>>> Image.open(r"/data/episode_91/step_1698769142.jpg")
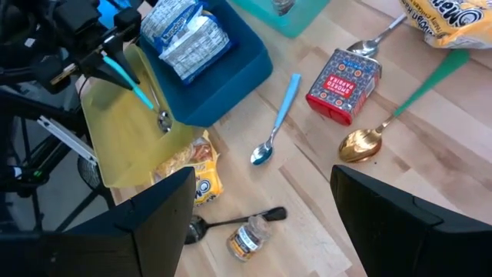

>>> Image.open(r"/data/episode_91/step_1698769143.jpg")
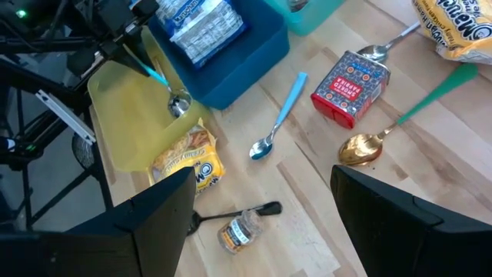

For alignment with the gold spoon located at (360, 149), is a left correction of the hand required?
No
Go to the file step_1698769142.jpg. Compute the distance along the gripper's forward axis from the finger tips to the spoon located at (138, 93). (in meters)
Approximately 0.331 m
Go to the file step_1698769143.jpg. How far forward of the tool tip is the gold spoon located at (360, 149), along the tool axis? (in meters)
Approximately 0.189 m
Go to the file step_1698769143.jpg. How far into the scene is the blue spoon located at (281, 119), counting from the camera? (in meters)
Approximately 0.390 m
